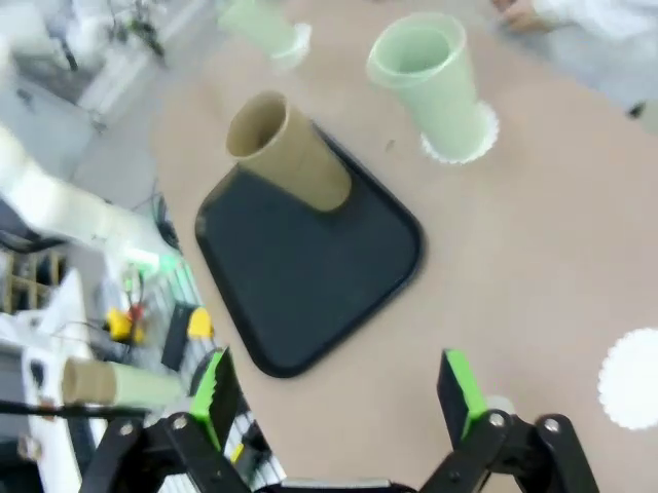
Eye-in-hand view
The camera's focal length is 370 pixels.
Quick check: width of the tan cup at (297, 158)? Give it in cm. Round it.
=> Just about 7 cm.
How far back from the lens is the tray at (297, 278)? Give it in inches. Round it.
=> Close to 18 in.
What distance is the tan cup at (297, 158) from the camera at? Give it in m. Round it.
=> Somewhere near 0.37 m.
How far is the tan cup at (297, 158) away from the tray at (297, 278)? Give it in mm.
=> Roughly 161 mm in a straight line.
